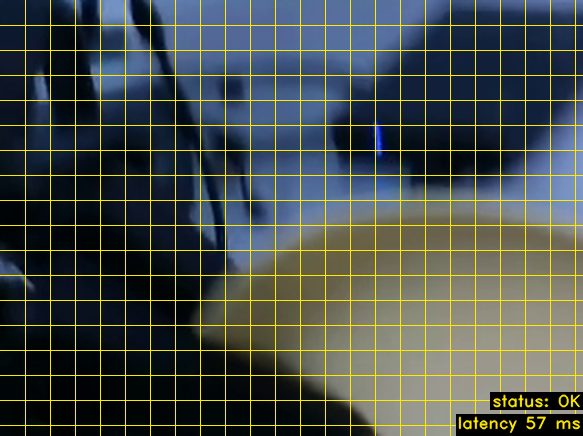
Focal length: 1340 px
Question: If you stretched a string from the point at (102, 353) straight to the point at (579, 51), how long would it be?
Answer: 60 cm.

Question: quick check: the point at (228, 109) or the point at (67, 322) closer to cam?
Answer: The point at (67, 322).

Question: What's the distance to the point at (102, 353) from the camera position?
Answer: 25 cm.

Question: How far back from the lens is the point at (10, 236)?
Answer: 27 cm.

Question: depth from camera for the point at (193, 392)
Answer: 25 cm.

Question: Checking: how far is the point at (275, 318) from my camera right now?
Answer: 27 cm.

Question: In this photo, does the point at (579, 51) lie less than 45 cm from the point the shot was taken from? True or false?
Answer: False.

